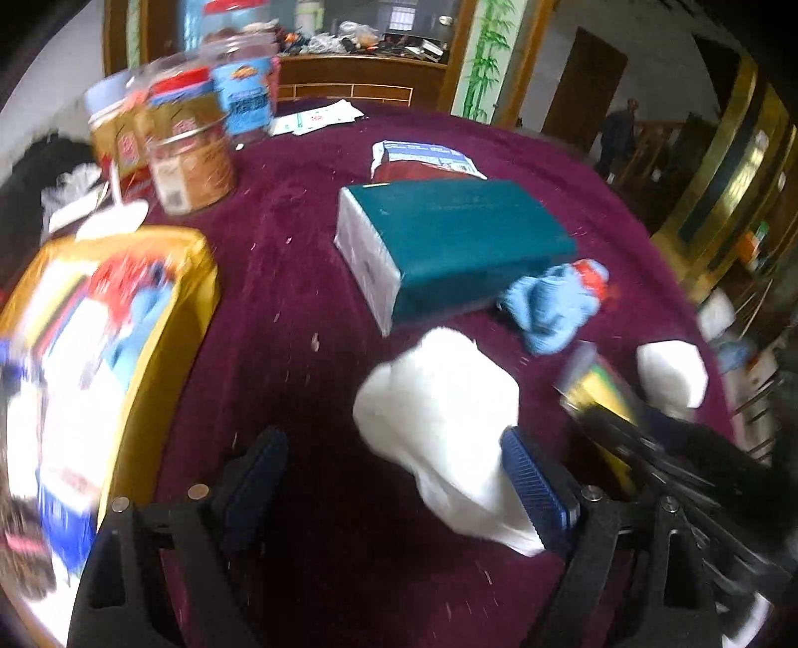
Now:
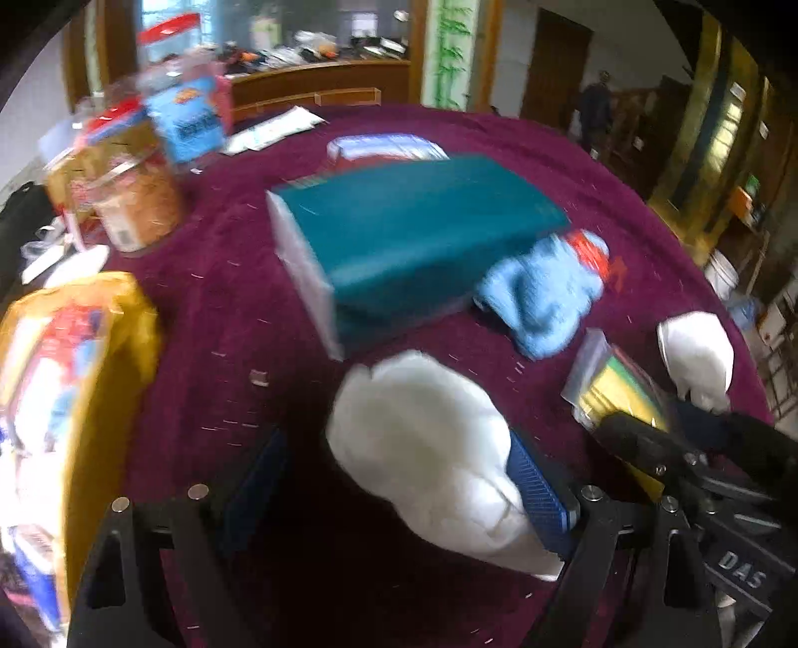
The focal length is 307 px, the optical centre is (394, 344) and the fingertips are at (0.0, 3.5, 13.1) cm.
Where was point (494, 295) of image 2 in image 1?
[512, 301]
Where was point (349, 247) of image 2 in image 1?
[414, 247]
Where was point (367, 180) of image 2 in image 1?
[424, 192]
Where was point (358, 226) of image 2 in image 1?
[419, 231]
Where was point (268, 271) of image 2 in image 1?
[321, 251]
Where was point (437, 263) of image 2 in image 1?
[476, 271]
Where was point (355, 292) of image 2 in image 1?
[416, 284]
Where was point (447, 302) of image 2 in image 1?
[477, 301]
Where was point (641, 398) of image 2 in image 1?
[618, 398]
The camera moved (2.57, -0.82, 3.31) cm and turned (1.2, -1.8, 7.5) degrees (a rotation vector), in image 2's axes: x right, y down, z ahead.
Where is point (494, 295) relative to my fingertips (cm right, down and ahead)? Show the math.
Same point in image 1: (512, 301)
Lens distortion: too large to triangulate
Depth by eye ≈ 14.4 cm
Right of the camera ≈ 4.9 cm
Down from the camera ≈ -2.4 cm
From the fingertips = (right, down, depth) - fingertips = (4.9, -2.4, 14.4) - (0.0, 3.5, 13.1) = (4.9, -5.9, 1.3) cm
Between the fingers? no
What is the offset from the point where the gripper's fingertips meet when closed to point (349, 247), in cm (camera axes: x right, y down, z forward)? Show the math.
Same point in image 1: (414, 247)
Lens distortion: small
Corrected for the turn = (414, 247) rotated by (-1.2, 1.8, -7.5) degrees = (411, 251)
Parallax in x = 411 - 349 = 62 px
Pixels from centre = 411 - 394 = 17 px
Depth = (focal length × move right - pixels from centre × move ahead) / parallax = (307 × 2.57 - 17 × 3.31) / 62 = (788.99 - 56.27) / 62 = 732.72 / 62 = 11.8 cm
Right of the camera ≈ -1.8 cm
Down from the camera ≈ -3.9 cm
From the fingertips = (right, down, depth) - fingertips = (-1.8, -3.9, 11.8) - (0.0, 3.5, 13.1) = (-1.8, -7.4, -1.3) cm
Between the fingers? no
